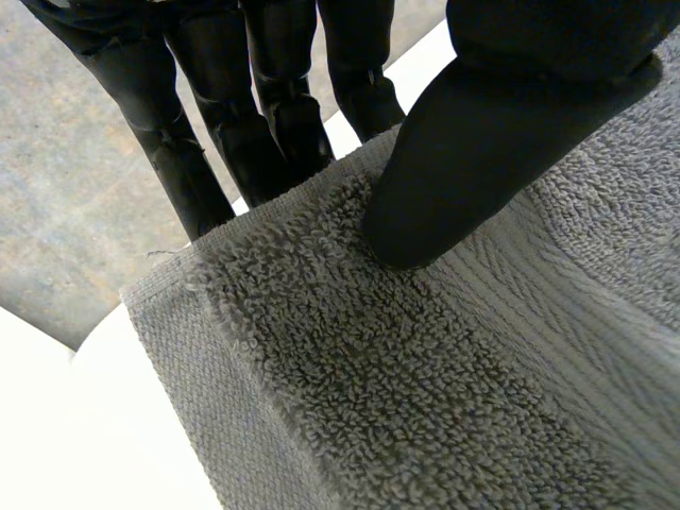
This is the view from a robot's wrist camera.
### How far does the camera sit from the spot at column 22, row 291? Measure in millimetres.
536 mm

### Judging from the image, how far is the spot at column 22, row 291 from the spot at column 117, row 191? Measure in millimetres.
179 mm

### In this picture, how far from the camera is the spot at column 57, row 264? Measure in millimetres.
540 mm

